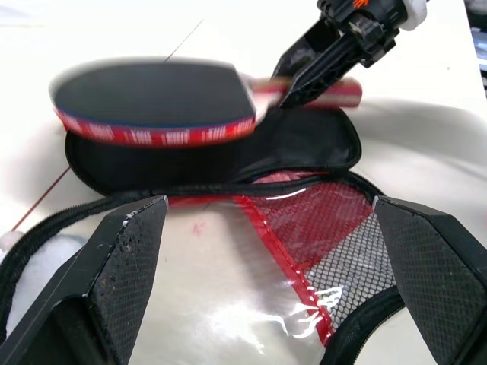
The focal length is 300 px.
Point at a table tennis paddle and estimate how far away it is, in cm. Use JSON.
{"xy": [230, 104], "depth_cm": 21.7}
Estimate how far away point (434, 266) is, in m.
0.07
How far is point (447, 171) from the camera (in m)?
0.28
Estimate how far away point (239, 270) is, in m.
0.21
